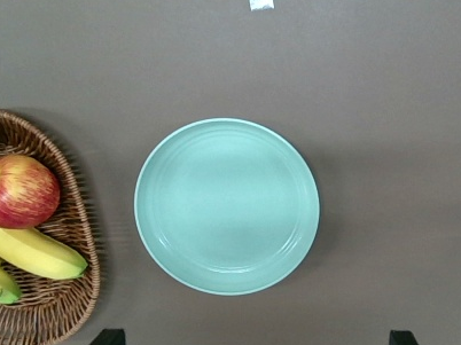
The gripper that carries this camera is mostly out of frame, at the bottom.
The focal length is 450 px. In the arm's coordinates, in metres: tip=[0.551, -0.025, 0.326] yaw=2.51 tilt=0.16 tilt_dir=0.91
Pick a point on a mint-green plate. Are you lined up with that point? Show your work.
Mint-green plate: pixel (228, 198)
Spot straight below the gripper: (278, 154)
Error right in the image ≈ -0.056 m
Error up in the image ≈ -0.050 m
Image right, in the arm's axes = (cos(yaw), sin(yaw)) = (cos(2.51), sin(2.51)) = (-0.807, 0.590)
Image up, in the arm's axes = (-sin(yaw), cos(yaw)) = (-0.590, -0.807)
Move = error right * image right + error up * image up = -0.056 * (-0.807, 0.590) + (-0.050) * (-0.590, -0.807) = (0.075, 0.007) m
Target = tip + move = (0.551, -0.025) + (0.075, 0.007) = (0.626, -0.018) m
Length of the move = sqrt(0.075^2 + 0.007^2) = 0.075 m
Lined up (within 0.02 m)? 0.075 >= 0.02, so no
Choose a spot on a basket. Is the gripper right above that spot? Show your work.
Basket: pixel (52, 310)
Spot straight below the gripper: (278, 154)
Error right in the image ≈ -0.267 m
Error up in the image ≈ -0.178 m
Image right, in the arm's axes = (cos(yaw), sin(yaw)) = (cos(2.51), sin(2.51)) = (-0.807, 0.590)
Image up, in the arm's axes = (-sin(yaw), cos(yaw)) = (-0.590, -0.807)
Move = error right * image right + error up * image up = -0.267 * (-0.807, 0.590) + (-0.178) * (-0.590, -0.807) = (0.320, -0.014) m
Target = tip + move = (0.551, -0.025) + (0.320, -0.014) = (0.871, -0.039) m
Length of the move = sqrt(0.320^2 + (-0.014)^2) = 0.320 m
Lined up (within 0.02 m)? 0.320 >= 0.02, so no
